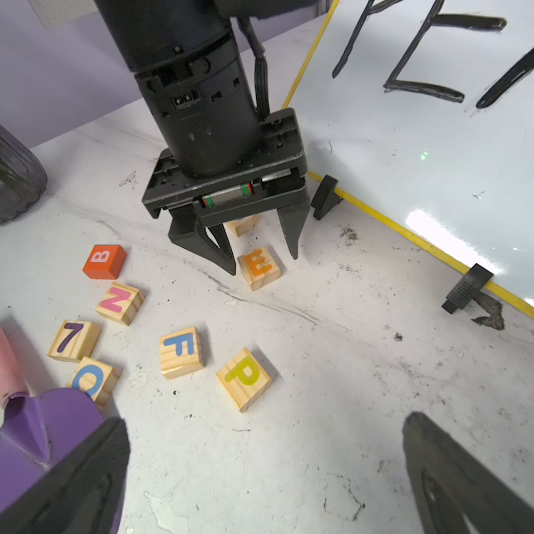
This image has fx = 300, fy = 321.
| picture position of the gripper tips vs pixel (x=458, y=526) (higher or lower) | Higher |
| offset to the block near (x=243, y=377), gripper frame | 0.013 metres to the left, 0.079 metres down and 0.096 metres forward |
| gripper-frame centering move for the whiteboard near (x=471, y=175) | 0.157 metres to the right and 0.041 metres up |
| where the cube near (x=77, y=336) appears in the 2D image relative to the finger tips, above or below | Above |
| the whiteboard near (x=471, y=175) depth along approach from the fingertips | 0.166 metres |
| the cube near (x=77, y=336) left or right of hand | Left |
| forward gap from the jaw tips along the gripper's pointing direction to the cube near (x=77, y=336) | 0.135 metres |
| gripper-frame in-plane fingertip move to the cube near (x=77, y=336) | 0.156 metres to the left and 0.078 metres down |
